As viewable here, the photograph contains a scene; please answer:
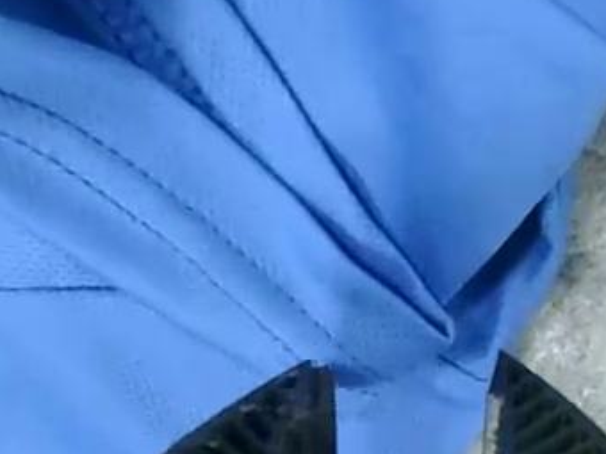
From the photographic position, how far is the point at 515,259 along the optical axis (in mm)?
126

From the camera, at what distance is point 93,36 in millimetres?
123

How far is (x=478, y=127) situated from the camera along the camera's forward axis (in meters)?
0.119

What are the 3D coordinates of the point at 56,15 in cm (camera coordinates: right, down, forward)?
(-3.5, -3.0, 12.3)

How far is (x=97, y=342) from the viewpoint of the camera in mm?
140

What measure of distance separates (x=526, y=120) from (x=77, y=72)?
65 millimetres

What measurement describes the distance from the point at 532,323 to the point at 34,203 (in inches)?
3.22

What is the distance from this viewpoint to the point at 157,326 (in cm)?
13.7

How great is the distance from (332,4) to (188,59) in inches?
0.89

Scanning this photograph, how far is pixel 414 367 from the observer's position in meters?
0.132

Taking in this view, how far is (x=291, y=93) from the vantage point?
0.402 feet

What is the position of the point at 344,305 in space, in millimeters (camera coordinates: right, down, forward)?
(7, 12, 127)

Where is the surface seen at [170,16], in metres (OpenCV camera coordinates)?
(-0.019, -0.030, 0.121)

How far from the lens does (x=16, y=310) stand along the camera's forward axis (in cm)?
14.0

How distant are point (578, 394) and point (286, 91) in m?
0.073

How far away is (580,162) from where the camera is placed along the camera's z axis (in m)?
0.126

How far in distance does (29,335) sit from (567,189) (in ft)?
0.302
